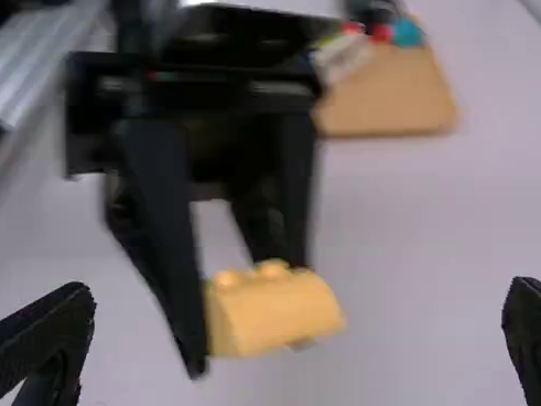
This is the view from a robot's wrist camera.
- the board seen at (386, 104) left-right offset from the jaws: right 10.0 centimetres
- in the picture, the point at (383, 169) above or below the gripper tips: above
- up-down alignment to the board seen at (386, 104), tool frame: down 10.5 centimetres
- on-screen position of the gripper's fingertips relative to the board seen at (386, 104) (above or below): below
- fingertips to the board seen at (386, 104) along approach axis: 40.9 centimetres
